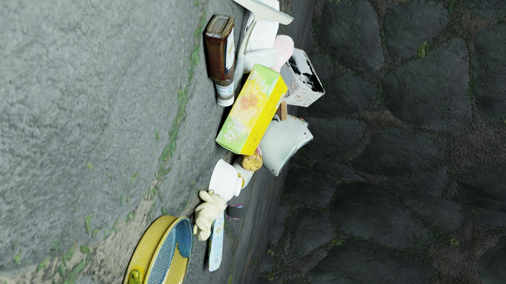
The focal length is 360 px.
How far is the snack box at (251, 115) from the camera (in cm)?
90.2
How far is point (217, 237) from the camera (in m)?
0.970
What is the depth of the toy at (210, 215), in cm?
80.0
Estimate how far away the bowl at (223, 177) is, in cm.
92.5
